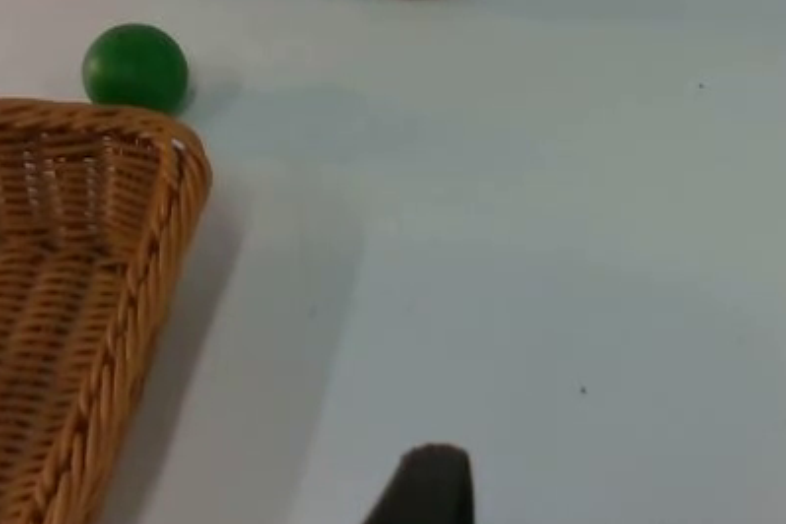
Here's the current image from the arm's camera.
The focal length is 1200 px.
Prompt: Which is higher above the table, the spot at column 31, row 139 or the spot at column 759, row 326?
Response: It's the spot at column 31, row 139.

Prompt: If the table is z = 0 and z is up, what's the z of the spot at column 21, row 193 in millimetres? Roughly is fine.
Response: It's 35 millimetres up.

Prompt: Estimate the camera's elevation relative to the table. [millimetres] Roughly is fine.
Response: It's 381 millimetres up.

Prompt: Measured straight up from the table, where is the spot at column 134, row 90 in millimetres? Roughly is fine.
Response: Its height is 26 millimetres.

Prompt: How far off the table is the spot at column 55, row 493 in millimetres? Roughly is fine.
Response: Its height is 56 millimetres.

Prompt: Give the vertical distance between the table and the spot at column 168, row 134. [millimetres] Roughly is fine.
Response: Its height is 67 millimetres.

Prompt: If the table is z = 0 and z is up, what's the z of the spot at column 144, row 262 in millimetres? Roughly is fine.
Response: It's 62 millimetres up.

